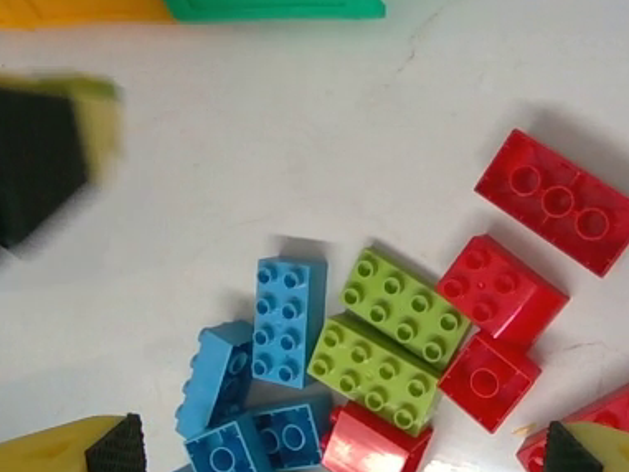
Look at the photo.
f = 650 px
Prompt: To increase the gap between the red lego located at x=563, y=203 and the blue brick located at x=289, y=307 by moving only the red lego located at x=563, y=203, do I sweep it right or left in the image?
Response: right

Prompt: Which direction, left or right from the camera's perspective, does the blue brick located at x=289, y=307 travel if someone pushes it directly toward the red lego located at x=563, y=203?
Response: right

